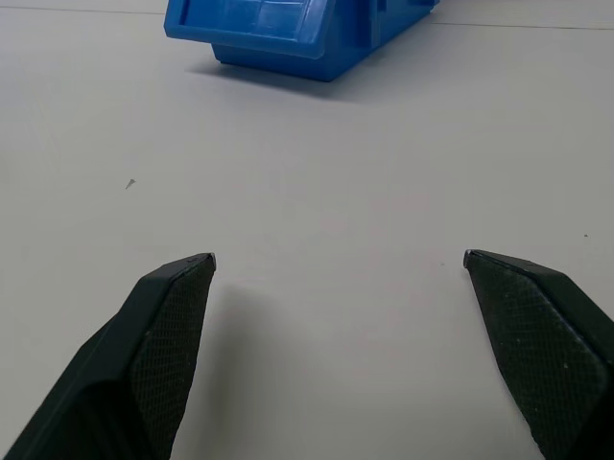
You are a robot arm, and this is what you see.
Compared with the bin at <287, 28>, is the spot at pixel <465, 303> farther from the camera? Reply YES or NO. NO
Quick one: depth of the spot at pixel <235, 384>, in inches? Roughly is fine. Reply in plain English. From the lens, the spot at pixel <235, 384> is about 4 inches away.
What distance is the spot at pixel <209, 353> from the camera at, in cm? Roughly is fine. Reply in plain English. The camera is separated from the spot at pixel <209, 353> by 10 centimetres.
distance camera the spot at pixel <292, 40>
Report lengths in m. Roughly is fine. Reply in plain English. Along the camera's viewing axis, the spot at pixel <292, 40> is 0.18 metres out.
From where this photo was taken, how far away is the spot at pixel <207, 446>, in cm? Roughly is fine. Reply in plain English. Measured from the camera, the spot at pixel <207, 446> is 8 centimetres away.
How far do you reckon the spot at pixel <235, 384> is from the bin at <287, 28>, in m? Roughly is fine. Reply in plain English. From the spot at pixel <235, 384> to the bin at <287, 28> it is 0.16 metres.
